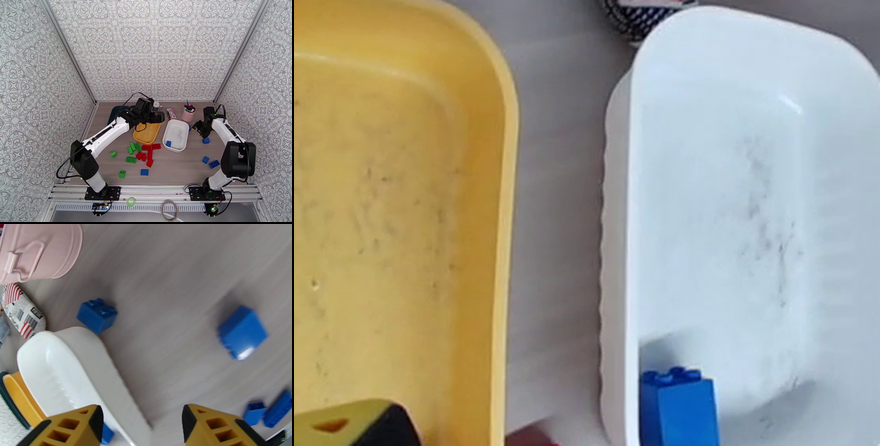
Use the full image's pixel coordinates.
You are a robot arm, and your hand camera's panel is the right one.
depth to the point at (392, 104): 304 millimeters
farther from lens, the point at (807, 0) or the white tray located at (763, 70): the point at (807, 0)
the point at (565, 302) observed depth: 333 millimeters
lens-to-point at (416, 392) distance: 298 millimeters
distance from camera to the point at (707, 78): 358 millimeters
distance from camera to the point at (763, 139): 377 millimeters
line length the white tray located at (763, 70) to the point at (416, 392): 253 millimeters
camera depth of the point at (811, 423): 357 millimeters
